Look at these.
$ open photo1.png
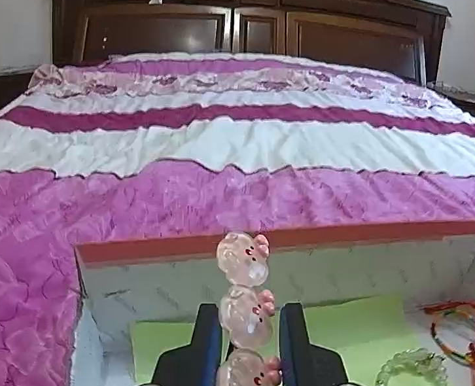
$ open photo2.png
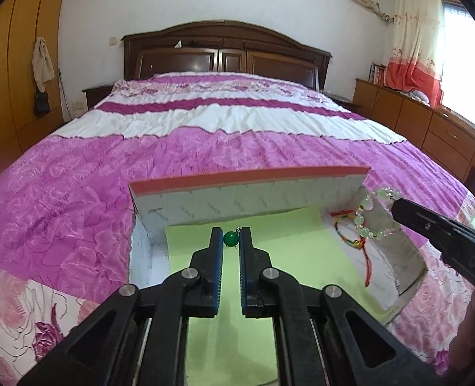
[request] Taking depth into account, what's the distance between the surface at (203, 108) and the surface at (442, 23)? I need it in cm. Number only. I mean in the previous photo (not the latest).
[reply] 169.2
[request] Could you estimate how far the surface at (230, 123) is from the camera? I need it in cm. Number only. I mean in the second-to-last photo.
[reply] 74.3
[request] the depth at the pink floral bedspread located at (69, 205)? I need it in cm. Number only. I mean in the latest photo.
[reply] 20.5
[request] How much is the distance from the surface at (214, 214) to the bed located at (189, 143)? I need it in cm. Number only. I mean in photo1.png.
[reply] 23.7
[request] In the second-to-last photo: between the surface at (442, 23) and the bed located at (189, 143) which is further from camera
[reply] surface at (442, 23)
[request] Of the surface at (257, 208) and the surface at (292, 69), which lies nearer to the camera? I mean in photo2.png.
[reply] surface at (257, 208)
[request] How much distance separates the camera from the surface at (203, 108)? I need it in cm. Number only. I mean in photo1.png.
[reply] 92.9
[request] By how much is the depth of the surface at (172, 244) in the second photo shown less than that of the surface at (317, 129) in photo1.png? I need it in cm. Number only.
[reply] 57.9
